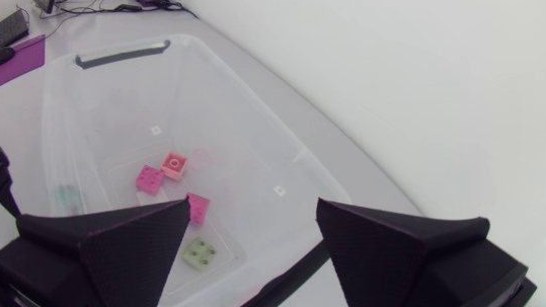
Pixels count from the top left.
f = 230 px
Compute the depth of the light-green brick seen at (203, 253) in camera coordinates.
Close to 10 inches.
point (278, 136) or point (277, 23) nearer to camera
The nearer one is point (278, 136).
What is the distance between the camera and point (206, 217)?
Somewhere near 12 inches.
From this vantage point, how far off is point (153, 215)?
I'd say 3 inches.
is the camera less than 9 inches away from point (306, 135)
No.
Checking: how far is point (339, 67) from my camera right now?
Looks like 20 inches.
